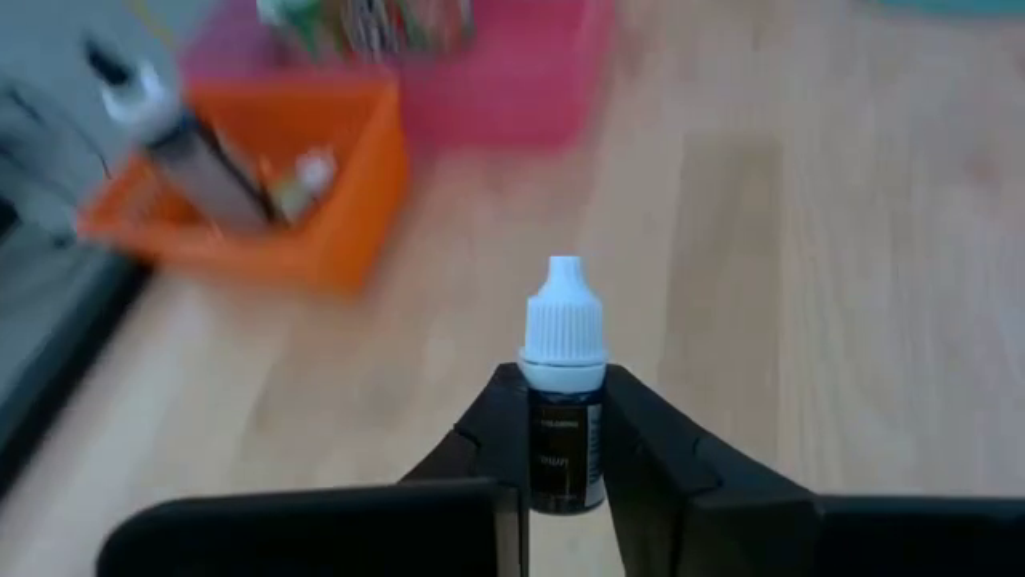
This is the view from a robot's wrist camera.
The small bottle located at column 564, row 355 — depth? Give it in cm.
9 centimeters
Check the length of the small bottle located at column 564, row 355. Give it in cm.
5 centimeters
